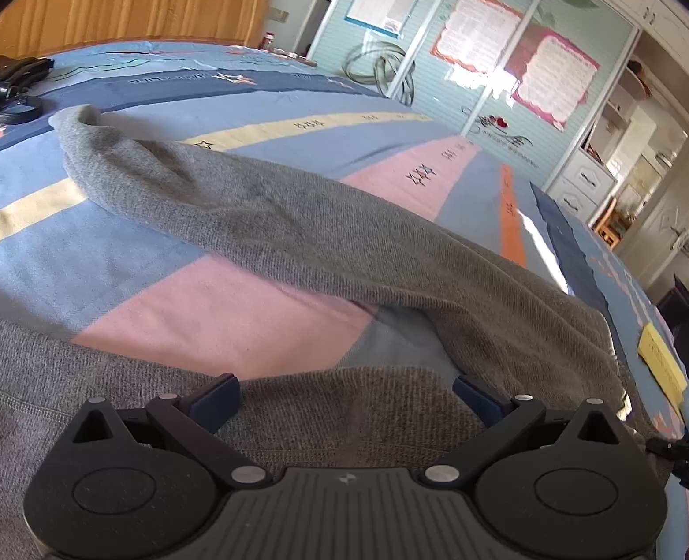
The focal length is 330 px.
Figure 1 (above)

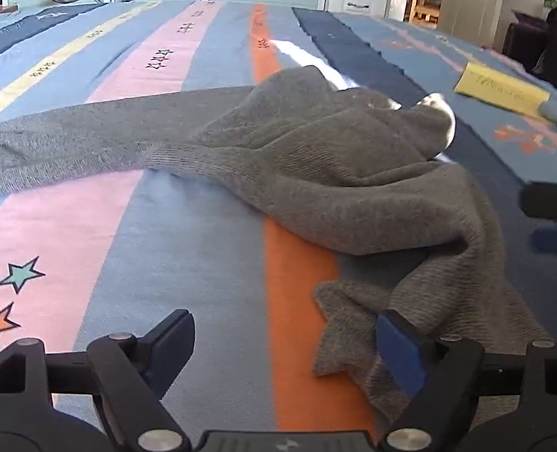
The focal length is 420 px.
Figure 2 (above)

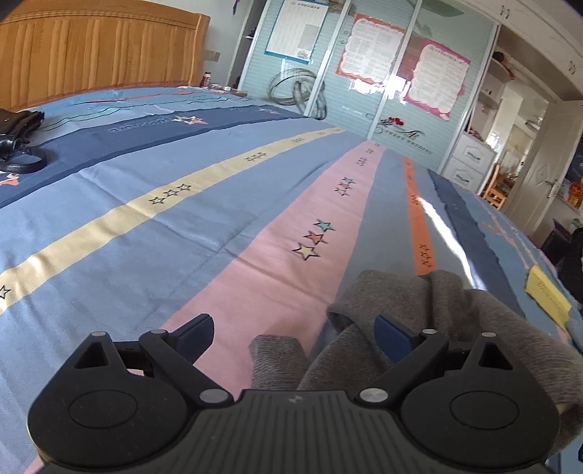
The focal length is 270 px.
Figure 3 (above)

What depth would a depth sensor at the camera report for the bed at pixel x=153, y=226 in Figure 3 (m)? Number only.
0.317
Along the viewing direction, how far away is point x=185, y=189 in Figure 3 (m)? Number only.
0.412
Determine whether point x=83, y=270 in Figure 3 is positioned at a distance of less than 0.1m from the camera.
No
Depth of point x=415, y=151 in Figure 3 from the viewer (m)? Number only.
2.126
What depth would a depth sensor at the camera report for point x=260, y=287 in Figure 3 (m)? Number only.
0.290
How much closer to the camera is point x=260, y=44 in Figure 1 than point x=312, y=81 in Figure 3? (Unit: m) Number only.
0.592
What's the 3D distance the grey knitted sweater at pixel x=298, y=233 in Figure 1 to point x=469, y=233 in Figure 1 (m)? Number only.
0.281
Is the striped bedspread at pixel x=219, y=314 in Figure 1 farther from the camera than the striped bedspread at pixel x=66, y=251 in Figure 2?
No
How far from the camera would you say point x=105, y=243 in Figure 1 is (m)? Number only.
0.194
